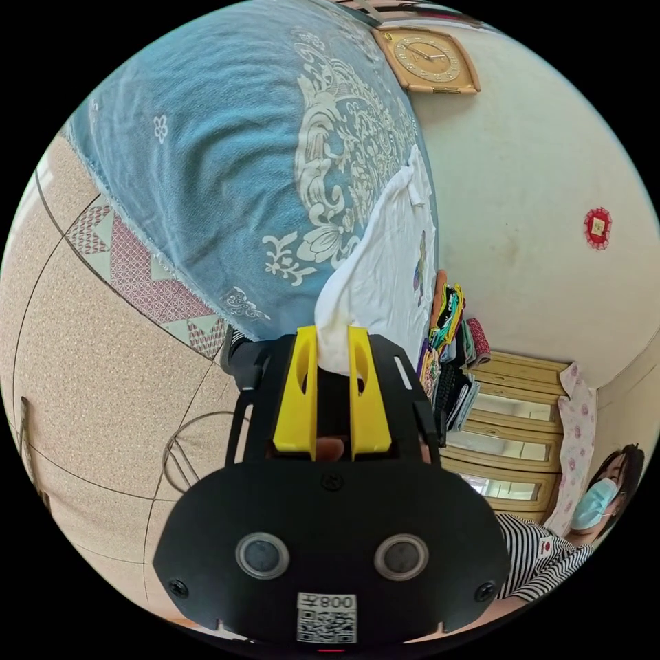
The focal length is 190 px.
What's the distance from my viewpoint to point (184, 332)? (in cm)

Approximately 63.0 cm

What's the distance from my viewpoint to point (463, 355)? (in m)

Approximately 1.639 m

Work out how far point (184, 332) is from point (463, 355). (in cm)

Approximately 213.9 cm

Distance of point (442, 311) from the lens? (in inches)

Approximately 51.0 in

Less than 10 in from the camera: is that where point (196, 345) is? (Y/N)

N

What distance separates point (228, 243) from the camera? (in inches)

Approximately 7.8 in

